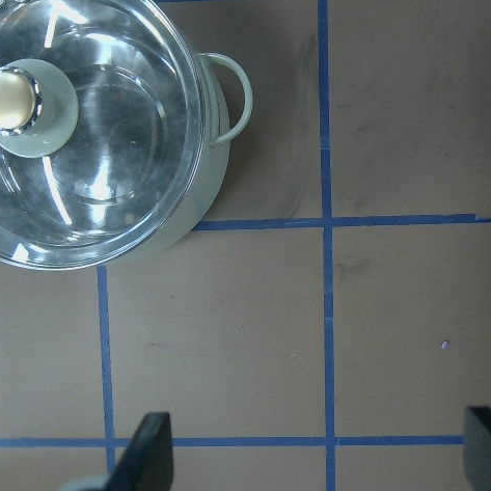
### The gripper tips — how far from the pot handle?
0.301 meters

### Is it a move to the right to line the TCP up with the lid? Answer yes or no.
No

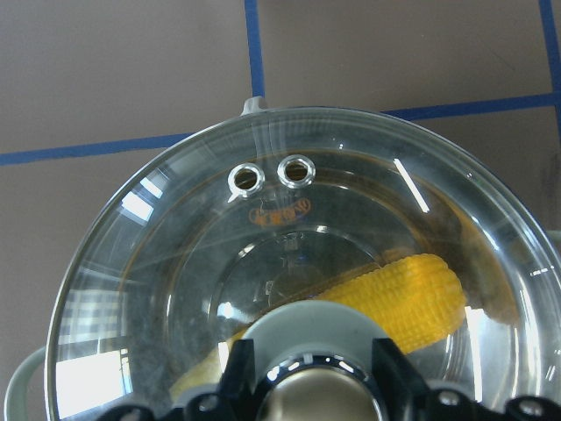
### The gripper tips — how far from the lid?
0.117 meters

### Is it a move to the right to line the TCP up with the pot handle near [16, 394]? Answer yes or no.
No

